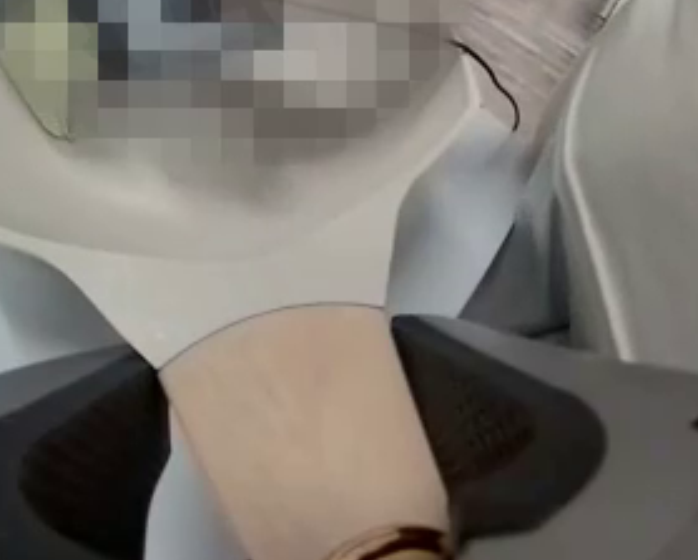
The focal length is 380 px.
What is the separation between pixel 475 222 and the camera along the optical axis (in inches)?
9.79

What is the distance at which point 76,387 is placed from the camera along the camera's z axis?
7.4cm

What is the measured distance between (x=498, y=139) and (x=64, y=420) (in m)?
0.321

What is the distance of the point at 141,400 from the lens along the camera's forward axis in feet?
0.313

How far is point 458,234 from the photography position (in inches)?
9.47

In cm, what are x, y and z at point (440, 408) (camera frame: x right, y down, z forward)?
(2.5, 3.5, 10.8)

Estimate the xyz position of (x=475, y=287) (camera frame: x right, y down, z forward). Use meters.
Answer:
(0.075, 0.006, 0.232)

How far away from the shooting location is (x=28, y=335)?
146 millimetres

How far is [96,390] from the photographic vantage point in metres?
0.076

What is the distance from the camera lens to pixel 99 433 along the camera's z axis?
77mm

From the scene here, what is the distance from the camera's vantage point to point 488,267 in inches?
9.41

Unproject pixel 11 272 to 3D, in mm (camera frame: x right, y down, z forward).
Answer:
(-167, 9, 150)

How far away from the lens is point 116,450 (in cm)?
8.6
